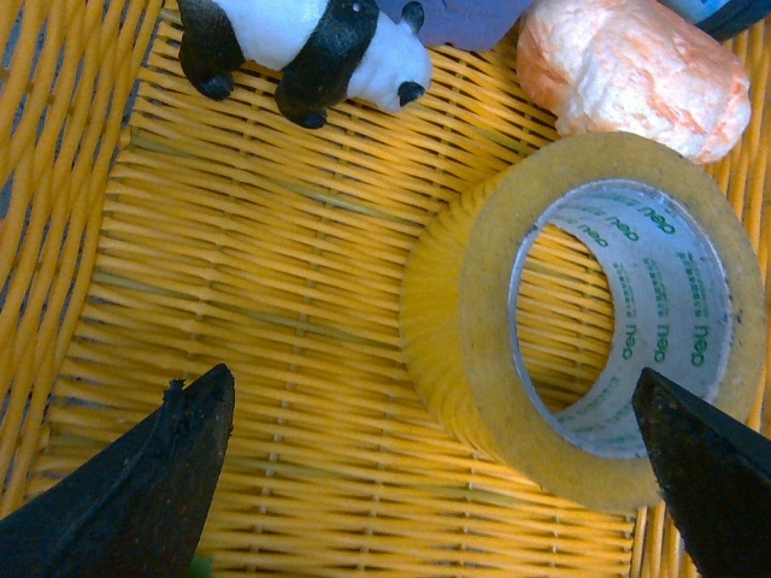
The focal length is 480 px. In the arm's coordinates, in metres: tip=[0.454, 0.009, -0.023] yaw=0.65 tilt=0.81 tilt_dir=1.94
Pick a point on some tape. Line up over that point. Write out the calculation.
Tape: at (659, 228)
Going straight down, the gripper lands at: (358, 395)
Offset right in the image ≈ 0.088 m
Offset up in the image ≈ 0.054 m
Image right, in the arm's axes = (cos(yaw), sin(yaw)) = (cos(0.65), sin(0.65)) = (0.796, 0.605)
Image up, in the arm's axes = (-sin(yaw), cos(yaw)) = (-0.605, 0.796)
Move = offset right × image right + offset up × image up = 0.088 × (0.796, 0.605) + 0.054 × (-0.605, 0.796) = (0.037, 0.096) m
Goal = tip + move = (0.454, 0.009) + (0.037, 0.096) = (0.491, 0.105) m
Length of the move = √(0.037² + 0.096²) = 0.103 m
Lined up to begin with (within 0.02 m)? 0.103 ≥ 0.02, so no
